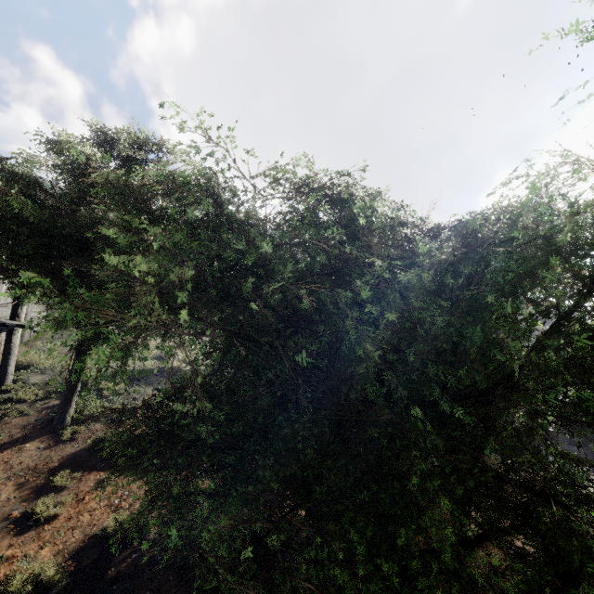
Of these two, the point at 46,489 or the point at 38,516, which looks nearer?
the point at 38,516

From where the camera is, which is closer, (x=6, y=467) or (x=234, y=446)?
(x=234, y=446)

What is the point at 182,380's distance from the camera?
6.05 meters

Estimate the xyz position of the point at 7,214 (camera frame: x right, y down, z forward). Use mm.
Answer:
(-6502, -1847, 6680)

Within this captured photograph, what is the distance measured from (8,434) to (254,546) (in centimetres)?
826

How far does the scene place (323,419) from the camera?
8.16 ft

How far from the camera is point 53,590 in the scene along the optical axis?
5.18 m

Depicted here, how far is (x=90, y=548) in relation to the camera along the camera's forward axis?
5.95m

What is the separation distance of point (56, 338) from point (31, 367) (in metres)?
5.69

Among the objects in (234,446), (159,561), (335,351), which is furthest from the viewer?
(159,561)

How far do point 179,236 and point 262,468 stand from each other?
1.92m

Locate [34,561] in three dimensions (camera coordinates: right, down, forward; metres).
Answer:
(-5.02, 5.06, 5.69)

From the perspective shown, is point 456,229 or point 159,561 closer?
point 456,229

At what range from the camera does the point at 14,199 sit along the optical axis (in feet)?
21.9

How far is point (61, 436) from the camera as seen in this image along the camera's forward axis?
8969 millimetres

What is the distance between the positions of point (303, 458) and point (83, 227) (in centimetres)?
690

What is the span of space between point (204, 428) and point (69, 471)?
9.09 metres

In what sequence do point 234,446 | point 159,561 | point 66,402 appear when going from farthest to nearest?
point 66,402
point 159,561
point 234,446

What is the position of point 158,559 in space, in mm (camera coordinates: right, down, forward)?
(-2714, 5128, 5809)

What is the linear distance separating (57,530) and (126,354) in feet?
25.7

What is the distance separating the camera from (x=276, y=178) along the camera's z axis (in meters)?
2.45

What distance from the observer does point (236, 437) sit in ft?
11.2

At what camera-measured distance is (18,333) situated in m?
11.9
